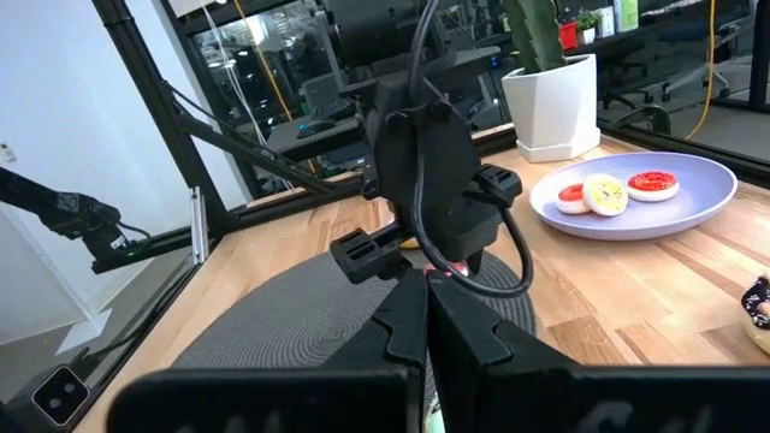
**I'd like to know the width of the donut near (x=605, y=194). No need to be exact. Say it as you would aloud.**
Five centimetres.

